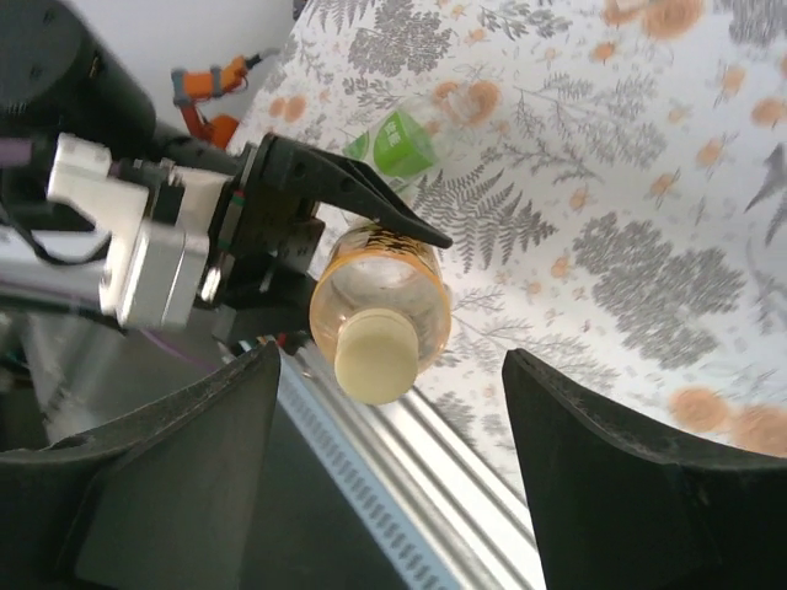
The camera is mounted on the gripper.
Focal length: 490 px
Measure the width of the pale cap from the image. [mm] The physical width of the pale cap comes out to 29 mm.
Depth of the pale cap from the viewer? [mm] From where the picture was taken, the pale cap is about 169 mm away.
